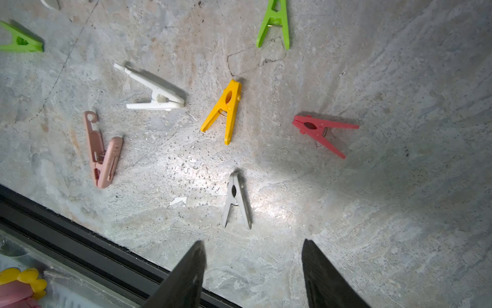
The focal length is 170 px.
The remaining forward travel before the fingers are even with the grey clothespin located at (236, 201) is 7.7 cm.
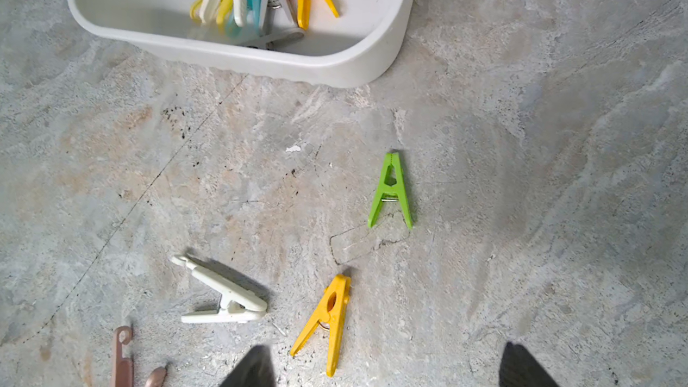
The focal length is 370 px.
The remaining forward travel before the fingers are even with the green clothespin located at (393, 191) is 14.5 cm.
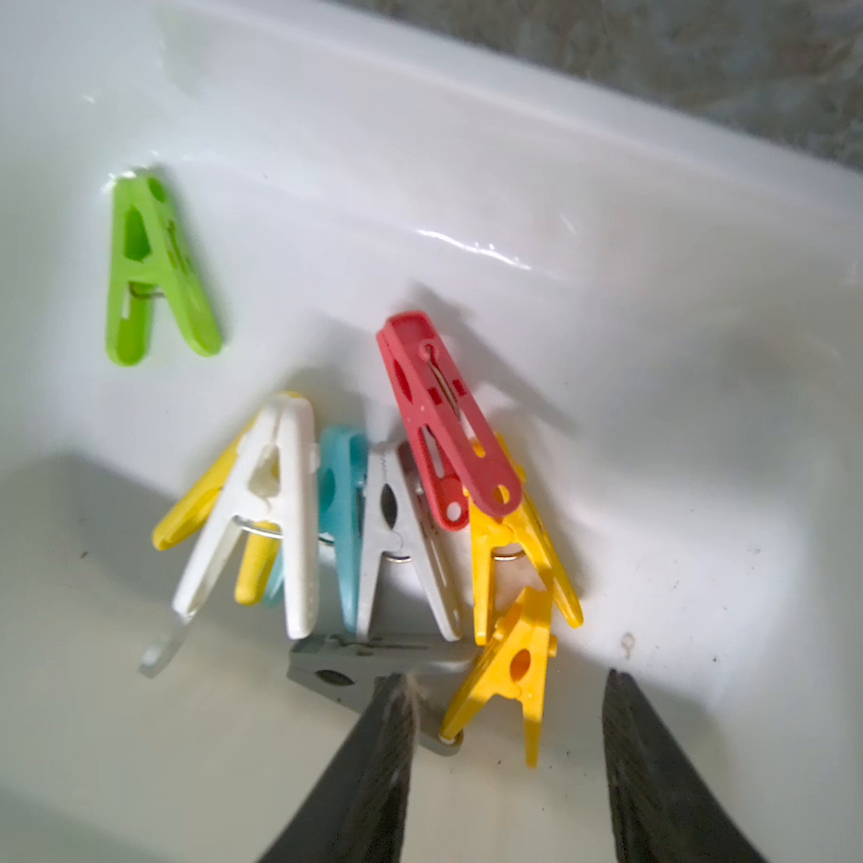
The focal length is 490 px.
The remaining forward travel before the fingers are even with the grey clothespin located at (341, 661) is 3.6 cm.
